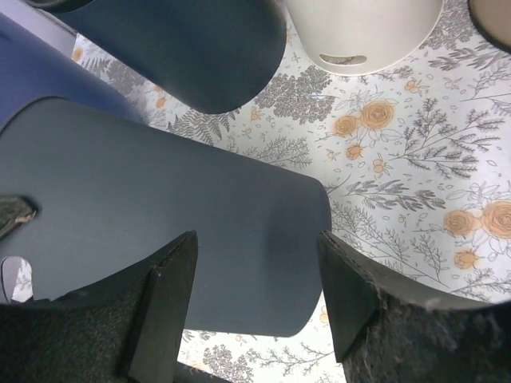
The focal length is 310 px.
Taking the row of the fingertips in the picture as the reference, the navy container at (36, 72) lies above it.
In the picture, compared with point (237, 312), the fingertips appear higher.
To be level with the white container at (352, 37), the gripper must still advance 29.0 cm.
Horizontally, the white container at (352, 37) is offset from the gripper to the right.
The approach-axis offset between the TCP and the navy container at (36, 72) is 29.0 cm.
